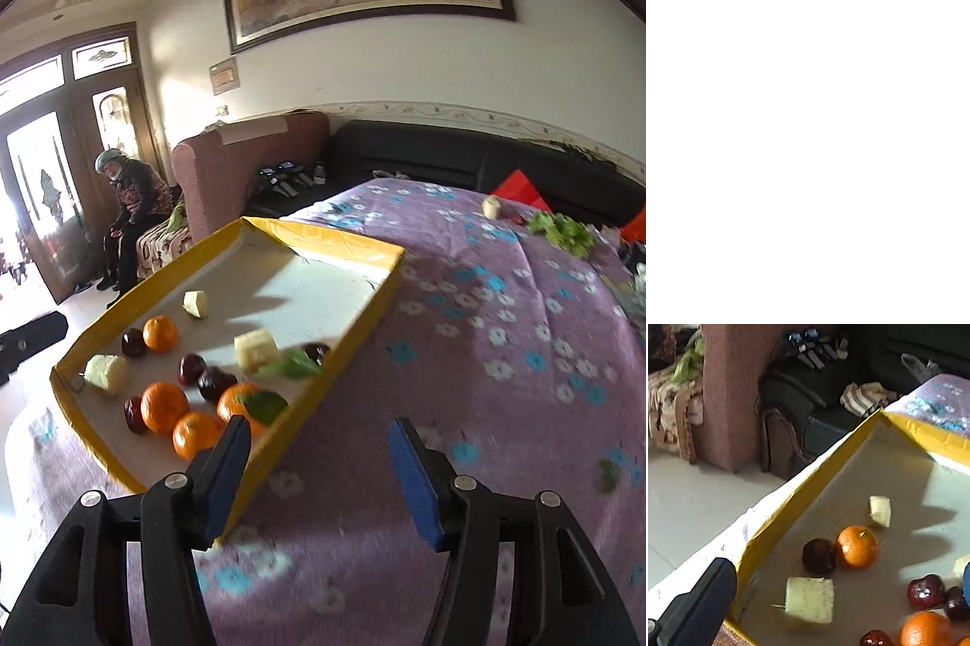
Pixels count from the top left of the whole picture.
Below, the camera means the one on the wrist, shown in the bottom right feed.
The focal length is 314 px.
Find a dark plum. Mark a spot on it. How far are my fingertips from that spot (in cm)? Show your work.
Where the fingertips would meet: pixel (850, 556), depth ≈ 13.1 cm
Dark plum: pixel (818, 555), depth ≈ 22.8 cm
Forward = object depth - fingertip depth = 22.8 - 13.1 = 9.7 cm
Right of the fingertips ≈ -2.4 cm
Down from the fingertips ≈ 2.6 cm
Distance = √(forward² + right² + down²) = √(9.7² + (-2.4)² + 2.6²) = 10.3 cm
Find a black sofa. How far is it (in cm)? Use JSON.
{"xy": [955, 346], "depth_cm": 141.1}
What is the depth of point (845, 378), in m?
1.401
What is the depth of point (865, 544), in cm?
23.6
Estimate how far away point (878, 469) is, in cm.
36.1
